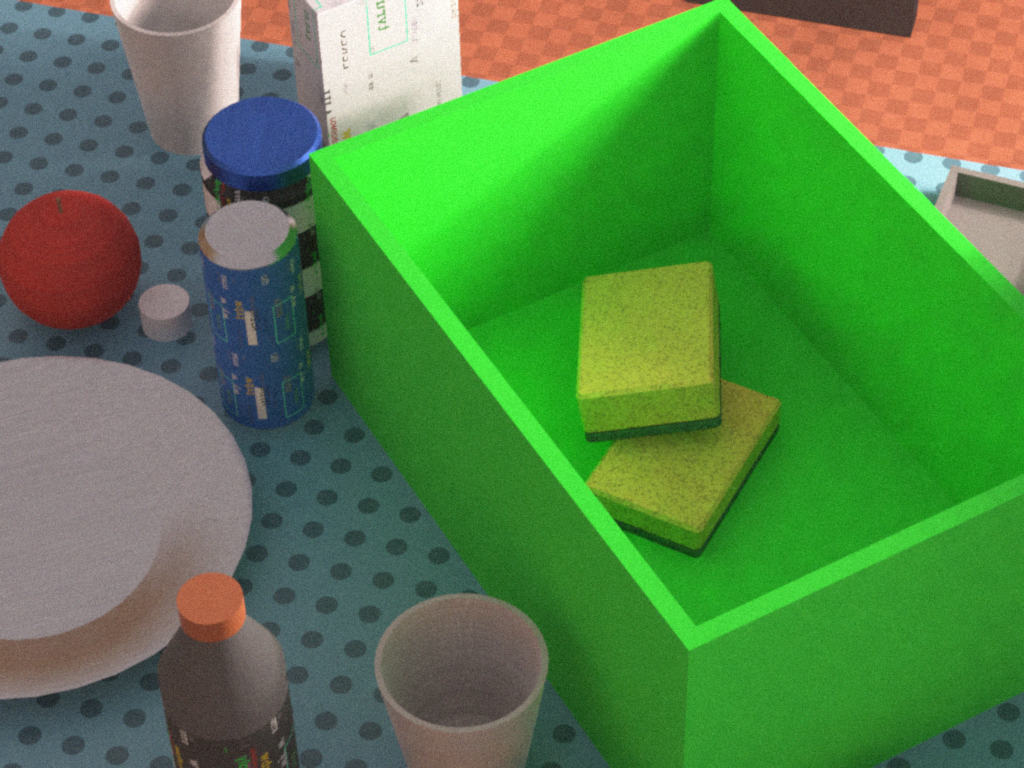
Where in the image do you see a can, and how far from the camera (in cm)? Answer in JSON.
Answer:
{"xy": [257, 314], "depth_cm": 140.3}

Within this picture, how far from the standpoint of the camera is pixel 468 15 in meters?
3.04

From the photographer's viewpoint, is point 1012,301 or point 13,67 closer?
point 1012,301

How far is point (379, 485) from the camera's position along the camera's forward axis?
1.45m

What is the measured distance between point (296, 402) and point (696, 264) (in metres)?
0.24

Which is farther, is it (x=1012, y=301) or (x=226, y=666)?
(x=1012, y=301)

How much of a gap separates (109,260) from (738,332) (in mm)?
364

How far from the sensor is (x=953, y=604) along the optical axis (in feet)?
4.08

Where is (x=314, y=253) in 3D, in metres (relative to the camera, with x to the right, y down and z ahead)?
(-0.111, -0.073, 1.465)

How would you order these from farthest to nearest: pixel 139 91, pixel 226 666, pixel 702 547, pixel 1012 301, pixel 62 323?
pixel 139 91 > pixel 62 323 > pixel 702 547 > pixel 1012 301 > pixel 226 666

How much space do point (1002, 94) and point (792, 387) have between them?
60.17 inches

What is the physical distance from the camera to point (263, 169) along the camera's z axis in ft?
4.63

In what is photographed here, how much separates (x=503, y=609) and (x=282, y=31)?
1843 mm

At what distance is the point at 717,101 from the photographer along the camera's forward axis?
150.0 centimetres

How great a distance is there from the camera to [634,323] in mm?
1447

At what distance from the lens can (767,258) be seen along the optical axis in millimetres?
1519

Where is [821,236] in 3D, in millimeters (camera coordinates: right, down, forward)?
(171, -82, 1447)

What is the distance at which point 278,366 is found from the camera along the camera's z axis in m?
1.44
